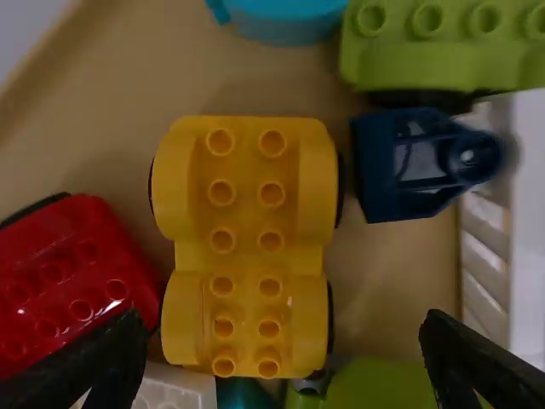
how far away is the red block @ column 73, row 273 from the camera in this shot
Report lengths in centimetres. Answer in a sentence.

The red block @ column 73, row 273 lies at roughly 11.8 cm from the camera.

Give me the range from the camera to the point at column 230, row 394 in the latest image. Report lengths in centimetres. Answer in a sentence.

The point at column 230, row 394 in the latest image lies at roughly 13.5 cm from the camera.

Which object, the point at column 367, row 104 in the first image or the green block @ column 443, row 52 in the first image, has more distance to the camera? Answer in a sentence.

Of the point at column 367, row 104 in the first image and the green block @ column 443, row 52 in the first image, the one with the larger depth is the point at column 367, row 104 in the first image.

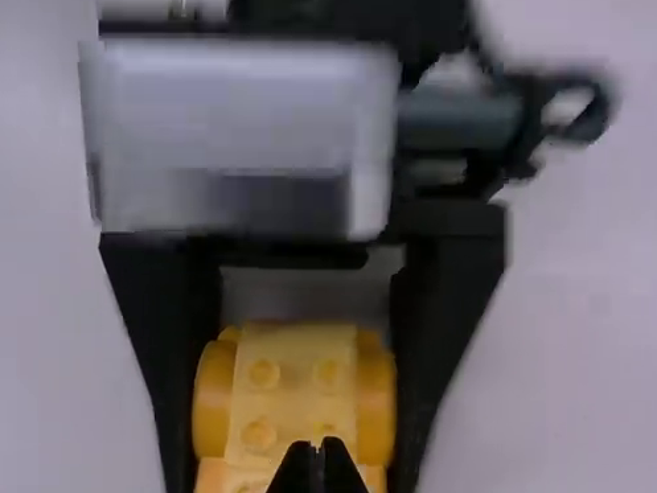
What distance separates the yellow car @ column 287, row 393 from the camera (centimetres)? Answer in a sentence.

The camera's distance to the yellow car @ column 287, row 393 comes out to 13.1 cm.

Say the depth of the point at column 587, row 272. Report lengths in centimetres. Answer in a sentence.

The depth of the point at column 587, row 272 is 20.1 cm.

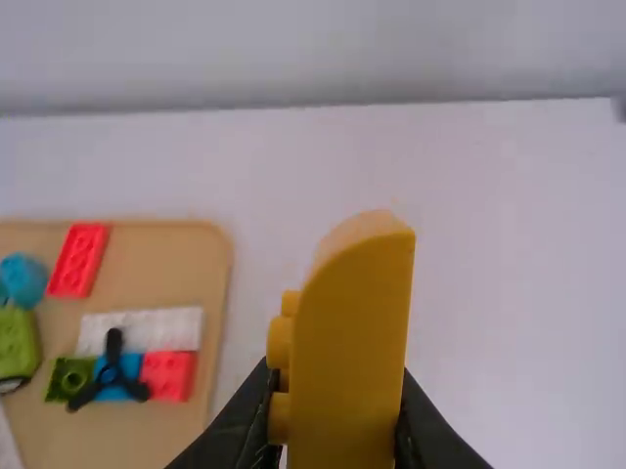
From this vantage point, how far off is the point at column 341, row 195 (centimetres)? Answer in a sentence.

Relative to the camera, the point at column 341, row 195 sits at a depth of 31.5 cm.

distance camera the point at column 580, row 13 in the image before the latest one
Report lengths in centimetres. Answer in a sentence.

The estimated depth of the point at column 580, row 13 in the image before the latest one from the camera is 29.8 cm.

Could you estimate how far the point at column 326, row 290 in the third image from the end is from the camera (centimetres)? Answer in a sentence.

The estimated depth of the point at column 326, row 290 in the third image from the end from the camera is 10.8 cm.

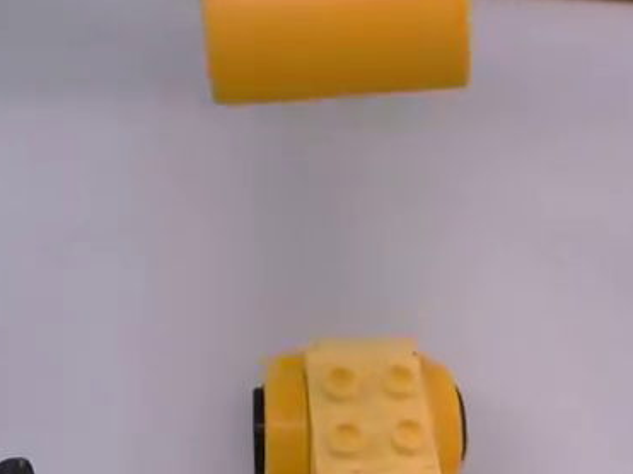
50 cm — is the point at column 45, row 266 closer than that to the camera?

Yes

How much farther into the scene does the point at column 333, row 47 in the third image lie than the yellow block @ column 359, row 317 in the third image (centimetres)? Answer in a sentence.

The point at column 333, row 47 in the third image is farther from the camera than the yellow block @ column 359, row 317 in the third image by 27.8 cm.

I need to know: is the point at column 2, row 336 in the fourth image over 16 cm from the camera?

Yes

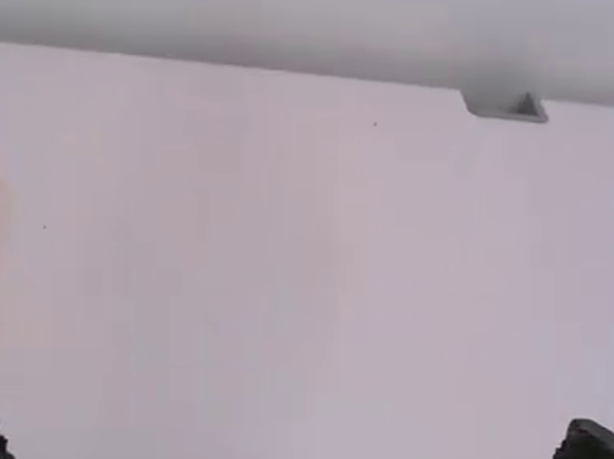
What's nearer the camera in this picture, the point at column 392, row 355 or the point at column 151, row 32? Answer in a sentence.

When the point at column 392, row 355 and the point at column 151, row 32 are compared by distance to the camera, the closer is the point at column 392, row 355.

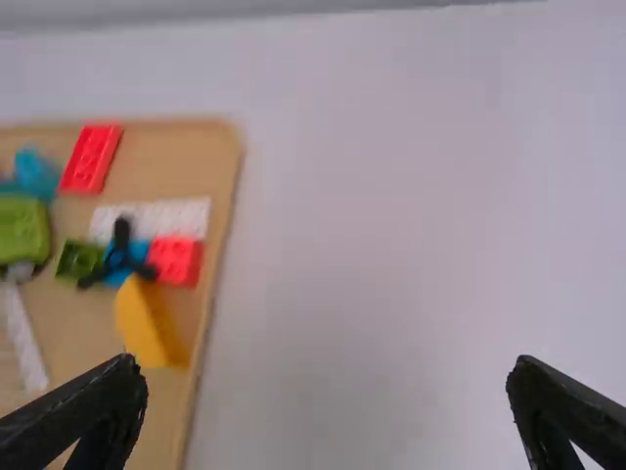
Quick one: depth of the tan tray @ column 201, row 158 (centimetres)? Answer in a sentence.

The tan tray @ column 201, row 158 lies at roughly 30.4 cm from the camera.

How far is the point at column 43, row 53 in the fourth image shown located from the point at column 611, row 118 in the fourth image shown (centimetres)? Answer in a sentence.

From the point at column 43, row 53 in the fourth image shown to the point at column 611, row 118 in the fourth image shown it is 29.1 cm.

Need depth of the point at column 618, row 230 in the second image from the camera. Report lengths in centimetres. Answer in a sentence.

Looking through the camera, the point at column 618, row 230 in the second image is about 21.3 cm away.

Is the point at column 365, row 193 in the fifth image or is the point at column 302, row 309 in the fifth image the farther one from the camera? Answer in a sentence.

Of the pair the point at column 365, row 193 in the fifth image and the point at column 302, row 309 in the fifth image, the one farther out is the point at column 365, row 193 in the fifth image.

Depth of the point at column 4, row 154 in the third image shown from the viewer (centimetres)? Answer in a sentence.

Looking through the camera, the point at column 4, row 154 in the third image shown is about 38.0 cm away.

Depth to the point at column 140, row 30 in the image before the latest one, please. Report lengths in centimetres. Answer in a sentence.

The z-distance from the camera to the point at column 140, row 30 in the image before the latest one is 48.6 cm.

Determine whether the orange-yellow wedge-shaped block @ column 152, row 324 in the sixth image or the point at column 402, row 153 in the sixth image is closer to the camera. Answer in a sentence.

Measured from the camera, the closer of the orange-yellow wedge-shaped block @ column 152, row 324 in the sixth image and the point at column 402, row 153 in the sixth image is the orange-yellow wedge-shaped block @ column 152, row 324 in the sixth image.

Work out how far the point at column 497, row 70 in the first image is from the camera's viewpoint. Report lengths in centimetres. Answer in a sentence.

The range from the camera to the point at column 497, row 70 in the first image is 10.1 cm.

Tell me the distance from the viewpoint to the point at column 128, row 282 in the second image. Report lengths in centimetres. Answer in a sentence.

Measured from the camera, the point at column 128, row 282 in the second image is 12.6 cm away.

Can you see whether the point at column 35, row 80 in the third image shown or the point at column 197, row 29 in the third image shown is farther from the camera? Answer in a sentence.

Checking the point at column 35, row 80 in the third image shown against the point at column 197, row 29 in the third image shown, the farther from the camera turns out to be the point at column 35, row 80 in the third image shown.

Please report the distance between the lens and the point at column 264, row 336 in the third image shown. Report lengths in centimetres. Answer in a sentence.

The estimated depth of the point at column 264, row 336 in the third image shown from the camera is 27.9 cm.

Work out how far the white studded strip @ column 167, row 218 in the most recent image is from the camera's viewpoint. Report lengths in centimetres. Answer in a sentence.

Seen from the camera, the white studded strip @ column 167, row 218 in the most recent image lies at a depth of 27.8 cm.

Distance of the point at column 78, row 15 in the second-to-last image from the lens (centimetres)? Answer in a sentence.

The camera is separated from the point at column 78, row 15 in the second-to-last image by 47.2 cm.

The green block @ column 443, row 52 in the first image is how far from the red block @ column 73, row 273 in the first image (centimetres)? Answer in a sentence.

The straight-line distance between the red block @ column 73, row 273 in the first image and the green block @ column 443, row 52 in the first image is 14.3 cm.

